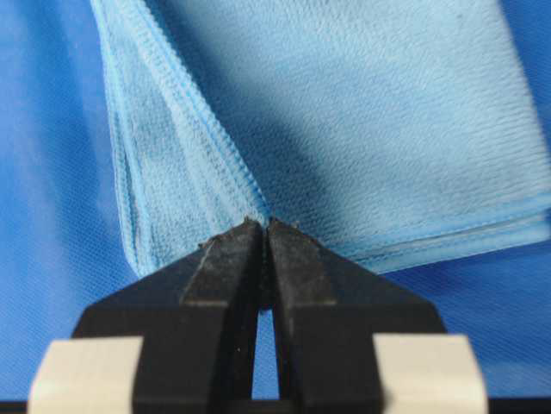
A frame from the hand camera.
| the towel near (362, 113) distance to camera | 185 mm |
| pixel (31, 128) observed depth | 209 mm |
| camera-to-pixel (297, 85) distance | 188 mm |
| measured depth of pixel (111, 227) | 204 mm |
